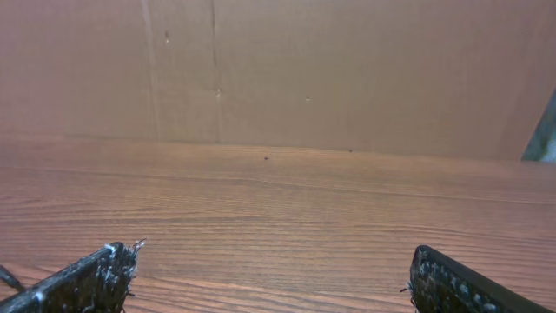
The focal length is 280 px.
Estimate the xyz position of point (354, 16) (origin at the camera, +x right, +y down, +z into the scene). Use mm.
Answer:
(147, -257, 521)

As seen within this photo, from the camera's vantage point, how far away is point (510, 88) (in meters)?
0.55

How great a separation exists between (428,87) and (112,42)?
654 millimetres

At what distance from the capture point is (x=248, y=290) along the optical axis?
0.30 m

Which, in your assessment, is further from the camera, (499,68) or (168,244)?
(499,68)

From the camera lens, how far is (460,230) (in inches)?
15.42

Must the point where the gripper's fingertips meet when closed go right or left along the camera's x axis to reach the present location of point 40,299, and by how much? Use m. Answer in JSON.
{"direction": "left", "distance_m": 0.049}

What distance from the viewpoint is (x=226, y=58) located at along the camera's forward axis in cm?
57.5

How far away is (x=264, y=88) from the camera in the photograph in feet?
1.94

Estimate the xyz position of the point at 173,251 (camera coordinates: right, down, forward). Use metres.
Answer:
(-0.126, 0.119, 0.345)

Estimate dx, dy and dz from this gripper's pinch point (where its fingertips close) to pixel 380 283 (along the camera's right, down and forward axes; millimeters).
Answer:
(117, 107, 215)

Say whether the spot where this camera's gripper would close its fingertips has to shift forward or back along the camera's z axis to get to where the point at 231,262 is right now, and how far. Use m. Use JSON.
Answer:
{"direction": "forward", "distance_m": 0.238}

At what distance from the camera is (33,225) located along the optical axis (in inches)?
15.06

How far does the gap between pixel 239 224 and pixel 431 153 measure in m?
0.46

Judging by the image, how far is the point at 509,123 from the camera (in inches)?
22.77

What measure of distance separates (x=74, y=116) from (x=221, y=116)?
1.163 feet

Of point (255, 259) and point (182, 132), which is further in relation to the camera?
point (182, 132)

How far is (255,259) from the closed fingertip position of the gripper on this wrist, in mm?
260

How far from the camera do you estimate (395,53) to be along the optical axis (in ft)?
1.77

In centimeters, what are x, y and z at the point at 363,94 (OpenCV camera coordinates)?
(18.1, -12.5, 57.9)

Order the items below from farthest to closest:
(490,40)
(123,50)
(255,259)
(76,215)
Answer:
1. (123,50)
2. (490,40)
3. (76,215)
4. (255,259)

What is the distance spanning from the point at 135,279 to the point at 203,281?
0.07 metres

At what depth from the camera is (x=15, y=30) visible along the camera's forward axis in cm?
58.9

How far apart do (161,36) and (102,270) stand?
59.2cm

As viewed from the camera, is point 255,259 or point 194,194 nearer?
point 255,259

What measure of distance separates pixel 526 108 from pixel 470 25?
21.4cm

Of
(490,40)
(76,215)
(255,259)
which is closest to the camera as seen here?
(255,259)
